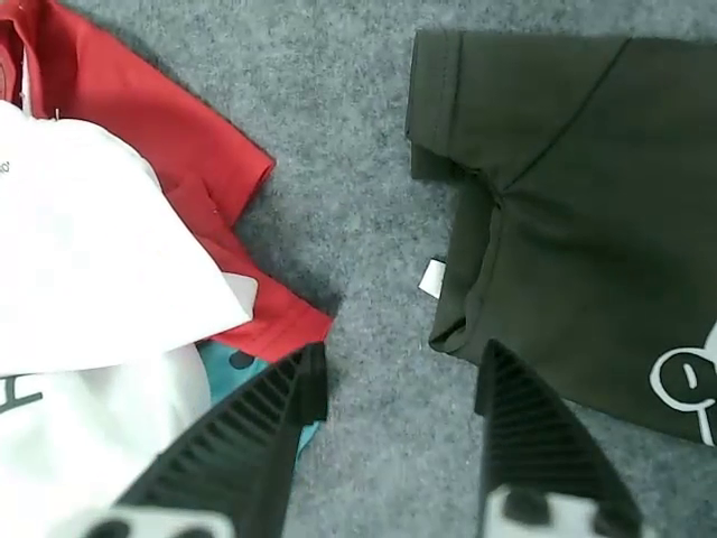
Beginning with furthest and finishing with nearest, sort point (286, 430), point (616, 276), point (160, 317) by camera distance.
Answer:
point (616, 276) > point (160, 317) > point (286, 430)

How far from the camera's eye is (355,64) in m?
0.224

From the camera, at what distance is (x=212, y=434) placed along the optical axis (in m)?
0.096

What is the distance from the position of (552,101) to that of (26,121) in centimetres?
21.1

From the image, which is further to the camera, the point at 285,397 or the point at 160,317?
the point at 160,317

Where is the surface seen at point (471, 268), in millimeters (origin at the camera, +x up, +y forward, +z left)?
(1, 222, -50)

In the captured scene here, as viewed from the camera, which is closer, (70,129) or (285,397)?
(285,397)

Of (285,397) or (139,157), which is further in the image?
(139,157)

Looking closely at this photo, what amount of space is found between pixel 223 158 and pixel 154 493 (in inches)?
6.73

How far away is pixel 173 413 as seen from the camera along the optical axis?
175 millimetres

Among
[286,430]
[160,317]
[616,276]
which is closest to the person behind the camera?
[286,430]

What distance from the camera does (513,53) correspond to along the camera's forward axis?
214mm

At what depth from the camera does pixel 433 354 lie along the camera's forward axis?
22.7 centimetres

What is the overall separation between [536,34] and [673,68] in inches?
2.30

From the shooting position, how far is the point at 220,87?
9.09 inches

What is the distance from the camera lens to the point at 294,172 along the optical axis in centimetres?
22.9

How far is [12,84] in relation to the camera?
0.223 metres

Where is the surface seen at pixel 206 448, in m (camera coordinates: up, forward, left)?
(-0.033, 0.092, 0.027)

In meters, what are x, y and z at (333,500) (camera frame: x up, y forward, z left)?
(-0.106, 0.234, 0.011)

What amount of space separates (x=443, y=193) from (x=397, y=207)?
2.1 centimetres

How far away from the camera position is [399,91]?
0.731 feet

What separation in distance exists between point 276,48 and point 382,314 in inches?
5.05

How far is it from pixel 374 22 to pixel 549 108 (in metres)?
0.084
